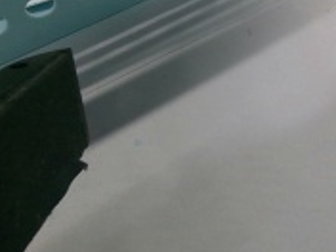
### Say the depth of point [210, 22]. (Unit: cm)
That's 15.7 centimeters.

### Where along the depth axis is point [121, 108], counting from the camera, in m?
Estimated at 0.146 meters.

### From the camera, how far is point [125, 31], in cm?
It's about 15.7 centimeters away.

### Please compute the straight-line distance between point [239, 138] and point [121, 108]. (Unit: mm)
The distance is about 41 millimeters.

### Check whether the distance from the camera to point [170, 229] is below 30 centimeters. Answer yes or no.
Yes

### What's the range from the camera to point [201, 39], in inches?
6.1 inches or so.

